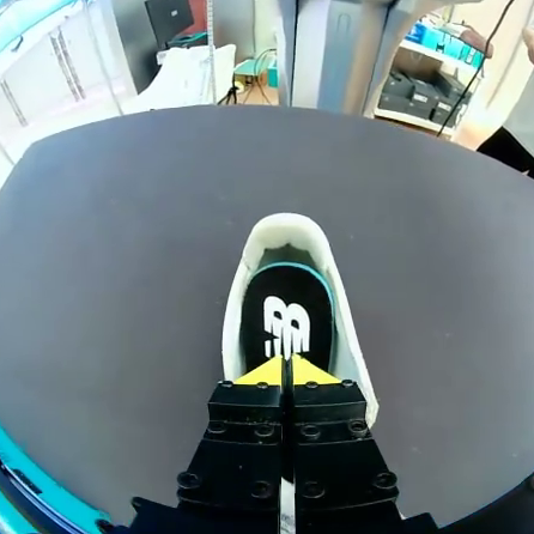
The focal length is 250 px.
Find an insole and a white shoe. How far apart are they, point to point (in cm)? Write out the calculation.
Insole: at (286, 319), depth ≈ 15.6 cm
White shoe: at (284, 238), depth ≈ 14.2 cm
Difference in the image plane ≈ 4.9 cm
Depth difference = 15.6 − 14.2 = 1.4 cm
Straight-line distance = √(difference in the image plane² + depth difference²) = √(4.9² + 1.4²) = 5.1 cm
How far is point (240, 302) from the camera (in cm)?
15.0
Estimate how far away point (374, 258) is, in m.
0.26
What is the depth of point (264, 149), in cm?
33.5
